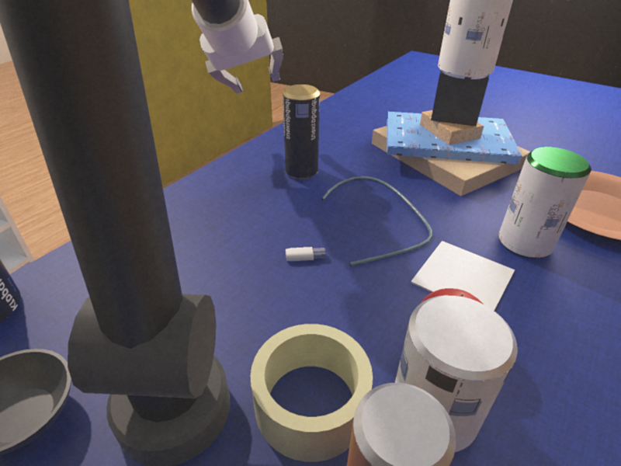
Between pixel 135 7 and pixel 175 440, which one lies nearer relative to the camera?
pixel 175 440

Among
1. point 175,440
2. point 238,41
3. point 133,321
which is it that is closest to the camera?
point 133,321

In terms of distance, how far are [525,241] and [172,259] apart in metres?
0.422

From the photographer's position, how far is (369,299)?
0.468 meters

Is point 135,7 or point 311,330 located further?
point 135,7

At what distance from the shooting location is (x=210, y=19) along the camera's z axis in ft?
1.668

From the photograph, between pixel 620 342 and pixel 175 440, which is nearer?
pixel 175 440

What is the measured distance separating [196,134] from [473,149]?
1502mm

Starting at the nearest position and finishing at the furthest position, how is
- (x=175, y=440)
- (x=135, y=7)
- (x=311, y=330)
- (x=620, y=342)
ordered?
(x=175, y=440), (x=311, y=330), (x=620, y=342), (x=135, y=7)

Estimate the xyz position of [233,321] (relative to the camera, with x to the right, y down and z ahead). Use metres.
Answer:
(-0.081, 0.093, 0.442)

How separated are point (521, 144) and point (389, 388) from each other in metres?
0.681

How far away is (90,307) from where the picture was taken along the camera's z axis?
284 mm

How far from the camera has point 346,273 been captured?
50.0 centimetres

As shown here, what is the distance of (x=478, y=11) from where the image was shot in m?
0.559

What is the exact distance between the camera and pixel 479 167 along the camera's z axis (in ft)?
2.120

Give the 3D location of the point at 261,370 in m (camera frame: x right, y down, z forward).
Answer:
(-0.039, 0.111, 0.342)

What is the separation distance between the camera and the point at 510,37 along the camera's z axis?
2.158m

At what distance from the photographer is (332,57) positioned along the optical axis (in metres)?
2.623

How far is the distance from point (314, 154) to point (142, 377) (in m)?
0.445

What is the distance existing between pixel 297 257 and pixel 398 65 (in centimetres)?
81.9

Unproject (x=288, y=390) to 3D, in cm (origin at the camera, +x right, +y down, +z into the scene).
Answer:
(-2.0, 14.2, 38.1)

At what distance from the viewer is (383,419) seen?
22.1 centimetres

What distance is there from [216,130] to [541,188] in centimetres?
174.5
